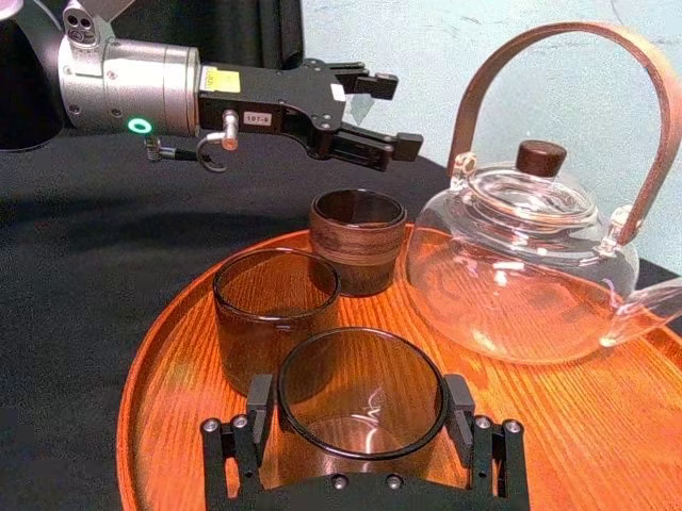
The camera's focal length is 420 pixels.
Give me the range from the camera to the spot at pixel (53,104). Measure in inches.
9.7 inches
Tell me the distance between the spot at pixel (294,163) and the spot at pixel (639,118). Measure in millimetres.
392 millimetres
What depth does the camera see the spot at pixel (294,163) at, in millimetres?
578 millimetres
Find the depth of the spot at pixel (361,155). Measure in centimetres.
28.1 centimetres
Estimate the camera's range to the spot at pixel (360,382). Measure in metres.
0.194 metres
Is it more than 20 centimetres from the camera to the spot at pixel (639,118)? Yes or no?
Yes
